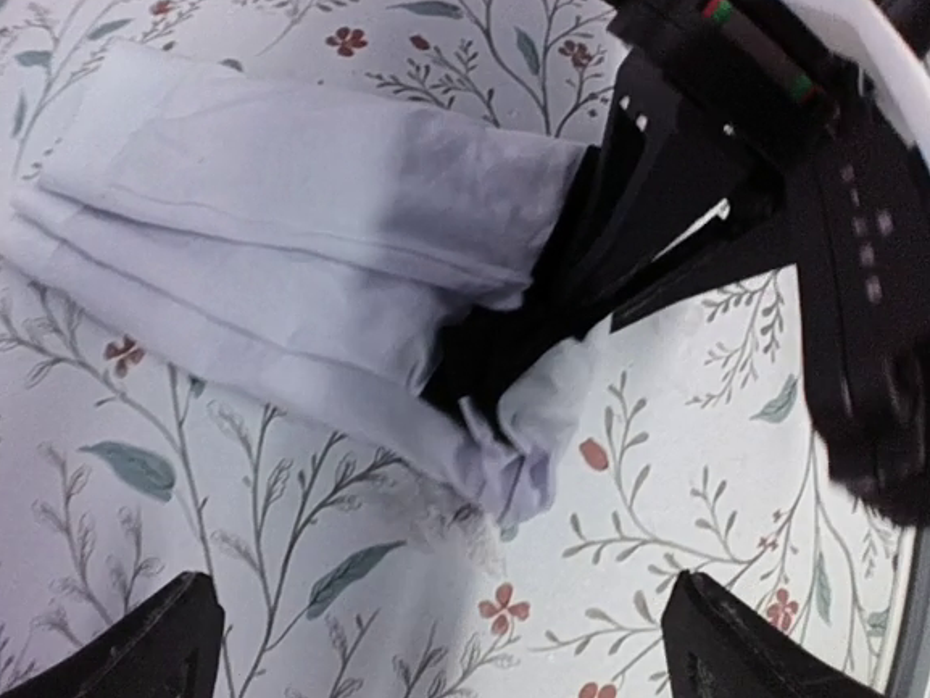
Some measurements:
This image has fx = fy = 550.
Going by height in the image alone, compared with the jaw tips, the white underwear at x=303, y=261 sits higher.
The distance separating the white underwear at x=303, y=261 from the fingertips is 10 centimetres.
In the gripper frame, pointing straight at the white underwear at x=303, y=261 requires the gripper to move up.
